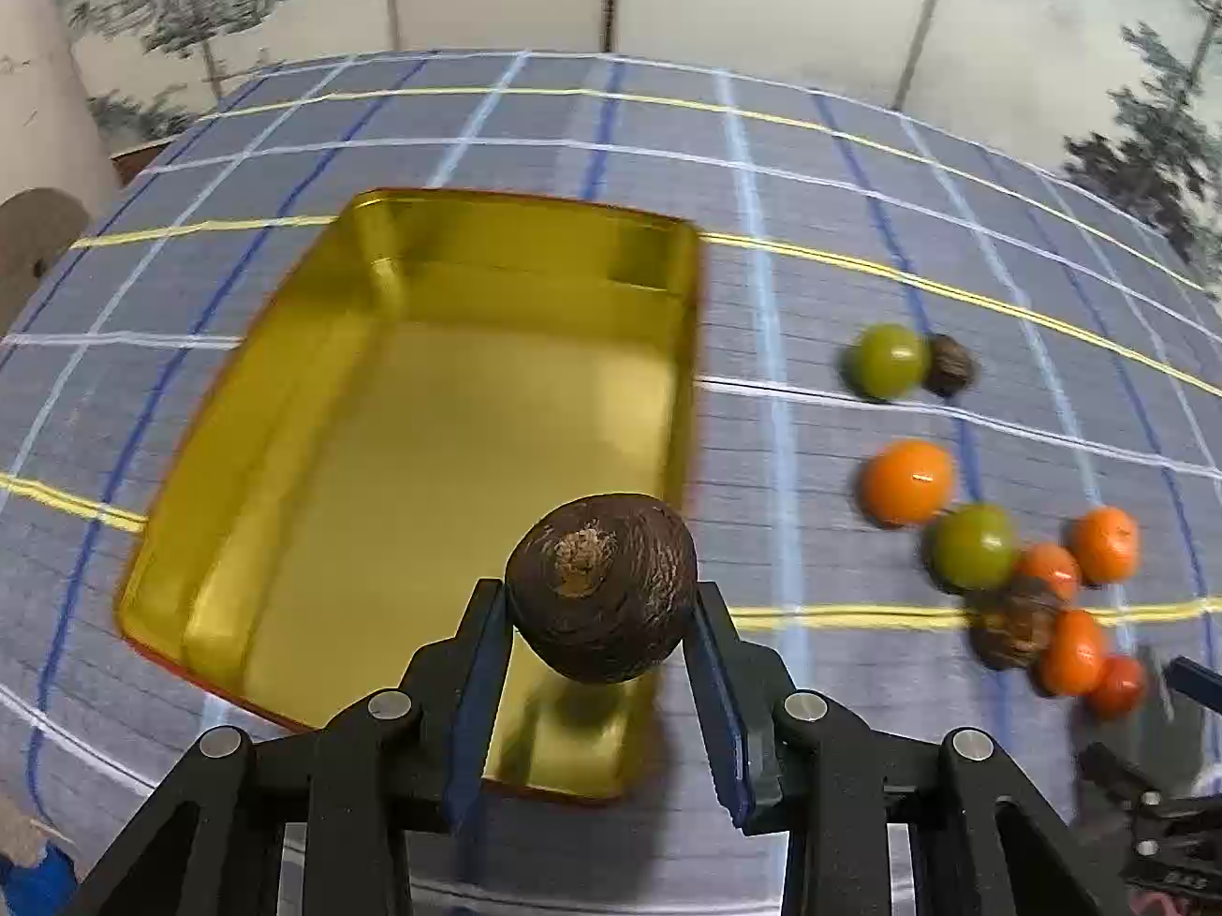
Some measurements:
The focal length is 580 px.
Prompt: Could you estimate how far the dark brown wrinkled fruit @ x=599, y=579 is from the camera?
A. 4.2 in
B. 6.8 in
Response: A

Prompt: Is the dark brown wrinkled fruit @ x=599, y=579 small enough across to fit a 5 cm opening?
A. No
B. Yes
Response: B

